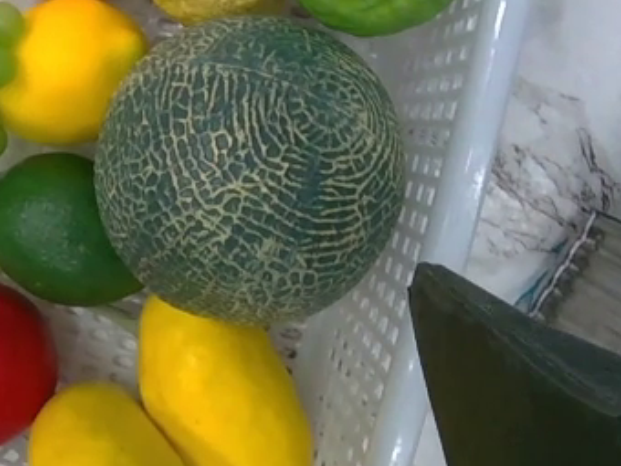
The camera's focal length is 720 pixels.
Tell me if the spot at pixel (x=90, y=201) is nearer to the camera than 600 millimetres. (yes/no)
Yes.
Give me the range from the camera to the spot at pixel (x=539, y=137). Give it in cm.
About 34.2 centimetres.
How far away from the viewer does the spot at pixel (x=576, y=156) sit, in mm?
About 342 millimetres.
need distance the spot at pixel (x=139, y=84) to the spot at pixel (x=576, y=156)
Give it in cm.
About 20.6 centimetres.
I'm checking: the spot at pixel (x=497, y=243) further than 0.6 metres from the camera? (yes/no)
No.
